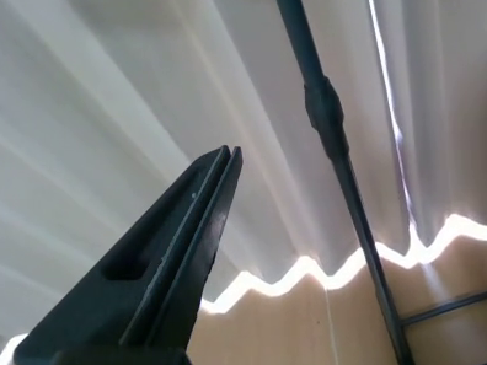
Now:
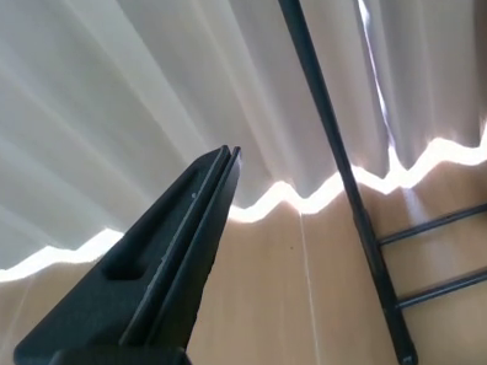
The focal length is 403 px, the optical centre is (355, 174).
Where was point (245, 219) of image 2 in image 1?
[272, 293]
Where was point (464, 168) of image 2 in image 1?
[480, 245]
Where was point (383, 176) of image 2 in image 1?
[404, 253]
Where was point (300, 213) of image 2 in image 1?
[325, 287]
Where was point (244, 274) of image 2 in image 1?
[274, 351]
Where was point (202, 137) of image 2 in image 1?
[239, 236]
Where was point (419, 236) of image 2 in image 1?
[441, 316]
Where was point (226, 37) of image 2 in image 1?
[270, 166]
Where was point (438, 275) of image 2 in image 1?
[459, 357]
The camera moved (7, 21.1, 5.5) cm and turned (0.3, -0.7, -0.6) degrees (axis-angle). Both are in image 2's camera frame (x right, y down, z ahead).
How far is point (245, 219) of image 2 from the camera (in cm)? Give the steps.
Match in image 1: (272, 293)
Lens distortion: small
With the camera's turn undone = (272, 293) rotated by (-0.3, 0.7, 0.6) degrees = (276, 294)
Disparity in y = 294 − 219 = 75 px
Pixels from centre = 294 − 174 = 120 px
Depth = (focal length × move down − pixels from centre × move ahead) / disparity = (403 × 21.1 − 120 × 5.5) / 75 = (8503.3 − 660) / 75 = 7843.3 / 75 = 104.6 cm
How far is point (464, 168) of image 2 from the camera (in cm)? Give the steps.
Match in image 1: (480, 245)
Lens distortion: small
With the camera's turn undone = (480, 245) rotated by (-0.3, 0.7, 0.6) degrees = (485, 249)
Disparity in y = 249 − 168 = 81 px
Pixels from centre = 249 − 174 = 75 px
Depth = (focal length × move down − pixels from centre × move ahead) / disparity = (403 × 21.1 − 75 × 5.5) / 81 = (8503.3 − 412.5) / 81 = 8090.8 / 81 = 99.9 cm
